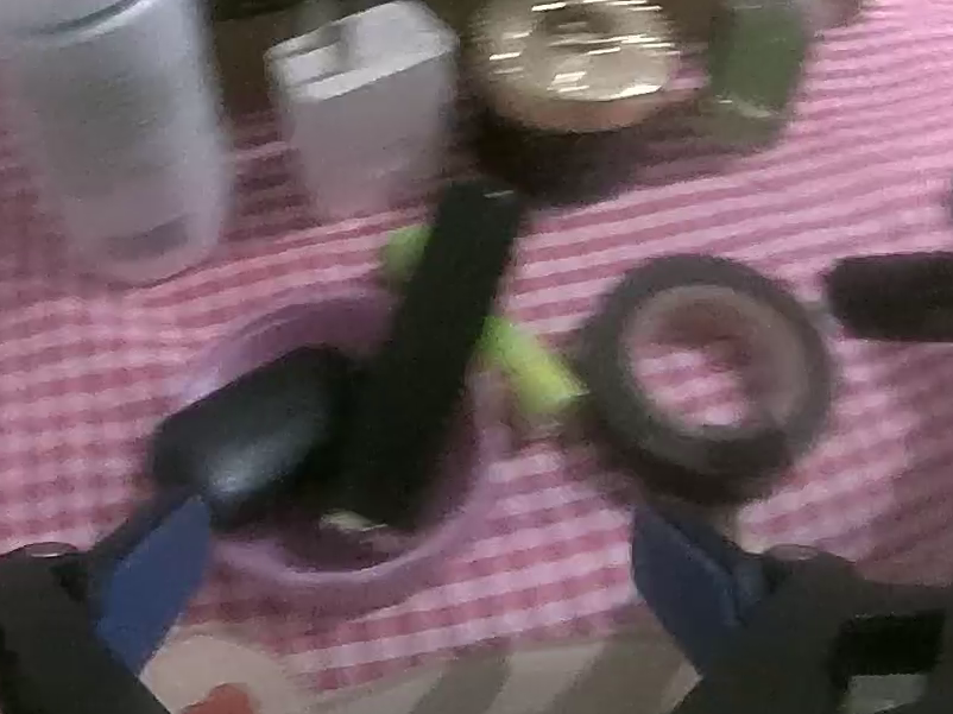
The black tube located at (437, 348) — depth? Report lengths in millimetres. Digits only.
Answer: 189
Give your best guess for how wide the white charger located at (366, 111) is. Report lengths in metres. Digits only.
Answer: 0.05
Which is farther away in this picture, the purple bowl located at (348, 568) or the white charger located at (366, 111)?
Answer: white charger
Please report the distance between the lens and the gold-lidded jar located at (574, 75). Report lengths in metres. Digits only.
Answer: 0.24
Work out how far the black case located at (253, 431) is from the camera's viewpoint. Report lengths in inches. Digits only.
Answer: 7
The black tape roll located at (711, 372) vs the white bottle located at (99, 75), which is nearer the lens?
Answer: white bottle
